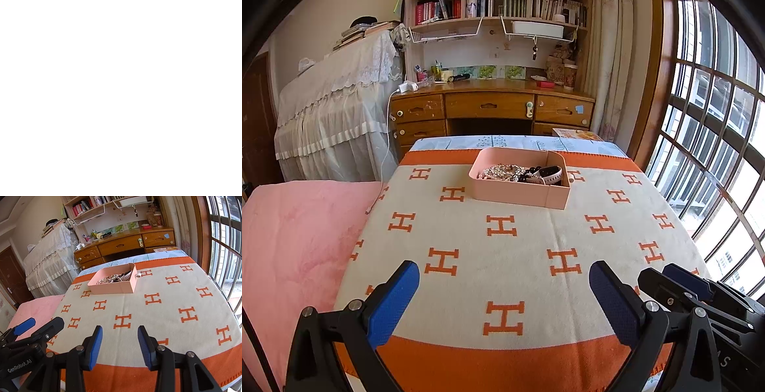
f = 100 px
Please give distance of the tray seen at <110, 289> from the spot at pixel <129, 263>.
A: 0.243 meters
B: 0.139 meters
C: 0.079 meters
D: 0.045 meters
B
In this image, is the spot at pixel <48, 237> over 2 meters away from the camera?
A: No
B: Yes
A
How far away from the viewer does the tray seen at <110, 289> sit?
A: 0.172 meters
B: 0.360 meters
B
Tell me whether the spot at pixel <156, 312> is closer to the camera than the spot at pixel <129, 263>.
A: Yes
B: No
A
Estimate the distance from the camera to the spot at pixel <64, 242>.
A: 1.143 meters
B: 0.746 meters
A
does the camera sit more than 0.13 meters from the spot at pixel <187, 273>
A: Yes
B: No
A
